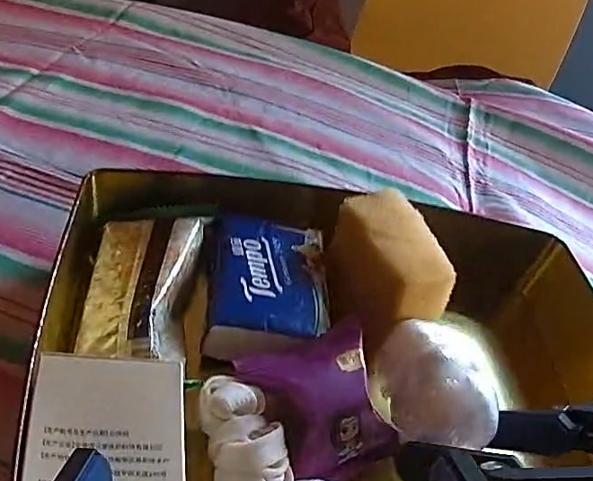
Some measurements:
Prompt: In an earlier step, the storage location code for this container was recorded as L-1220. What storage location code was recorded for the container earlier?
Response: L-1220

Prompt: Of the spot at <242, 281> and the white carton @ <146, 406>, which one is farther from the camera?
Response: the spot at <242, 281>

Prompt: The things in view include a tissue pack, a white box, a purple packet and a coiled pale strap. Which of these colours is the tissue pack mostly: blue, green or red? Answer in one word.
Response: Blue

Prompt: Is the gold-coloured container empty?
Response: No, there are several things in it.

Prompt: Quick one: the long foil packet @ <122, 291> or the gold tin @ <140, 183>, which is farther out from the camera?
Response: the gold tin

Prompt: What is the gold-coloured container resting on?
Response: A striped cloth

